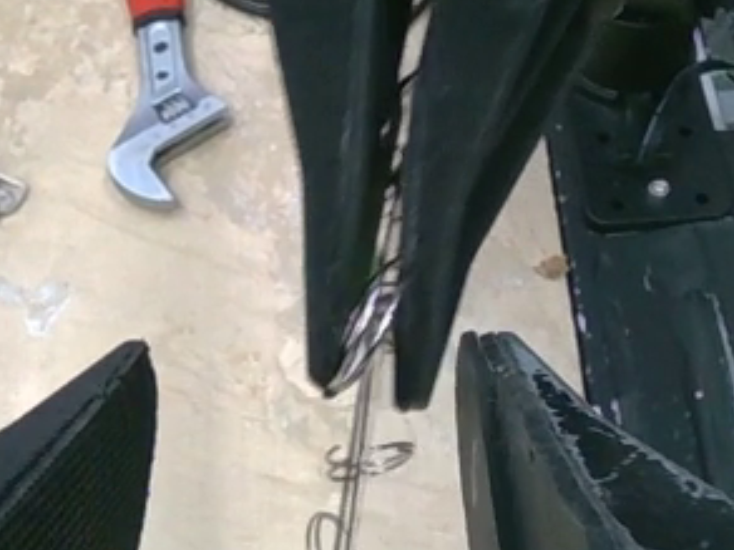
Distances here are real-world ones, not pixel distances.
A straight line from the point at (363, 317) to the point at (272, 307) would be 339 millimeters long.
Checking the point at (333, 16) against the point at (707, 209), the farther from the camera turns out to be the point at (707, 209).
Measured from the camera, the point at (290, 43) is 152 millimeters away.
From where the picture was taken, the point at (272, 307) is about 508 millimeters away.
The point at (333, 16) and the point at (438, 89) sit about 18 millimeters from each other.
